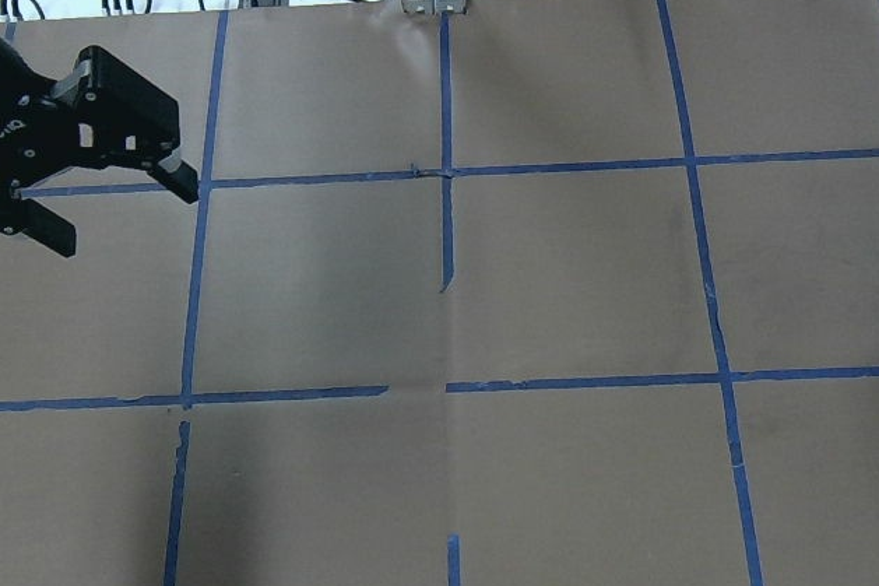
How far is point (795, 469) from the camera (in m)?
0.834
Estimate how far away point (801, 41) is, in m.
1.031
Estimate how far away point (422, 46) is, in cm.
104.5
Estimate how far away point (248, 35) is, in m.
1.075
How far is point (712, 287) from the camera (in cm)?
90.9
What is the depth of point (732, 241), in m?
0.934
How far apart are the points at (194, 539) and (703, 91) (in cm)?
67.1
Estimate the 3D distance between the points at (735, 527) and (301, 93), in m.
0.624
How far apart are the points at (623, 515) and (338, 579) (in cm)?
24.7
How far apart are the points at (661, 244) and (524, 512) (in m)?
0.303
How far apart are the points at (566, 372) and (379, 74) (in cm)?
39.7
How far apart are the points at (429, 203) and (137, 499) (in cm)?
39.7
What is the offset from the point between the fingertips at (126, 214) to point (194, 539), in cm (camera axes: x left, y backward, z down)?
2.2, -26.2, 22.8
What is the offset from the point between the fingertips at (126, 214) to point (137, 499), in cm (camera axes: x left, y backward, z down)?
7.8, -28.3, 19.6
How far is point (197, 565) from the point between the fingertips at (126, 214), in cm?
35.6
